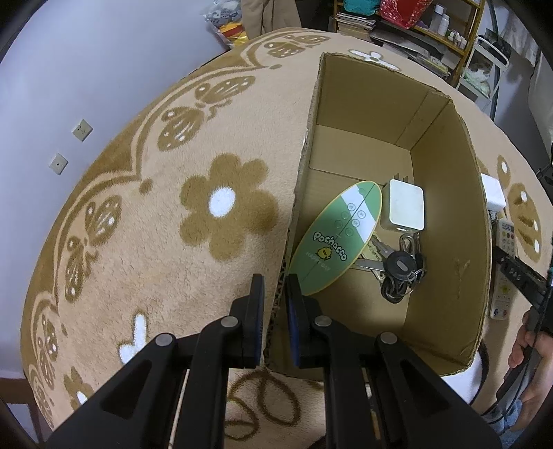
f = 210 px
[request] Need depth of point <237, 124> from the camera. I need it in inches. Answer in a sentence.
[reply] Looking through the camera, point <237, 124> is about 10.4 inches away.
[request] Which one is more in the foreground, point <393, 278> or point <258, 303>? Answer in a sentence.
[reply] Weighing point <393, 278> against point <258, 303> for camera distance, the nearer is point <258, 303>.
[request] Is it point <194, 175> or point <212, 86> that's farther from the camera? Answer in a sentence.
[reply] In this photo, of point <194, 175> and point <212, 86>, the more distant one is point <212, 86>.
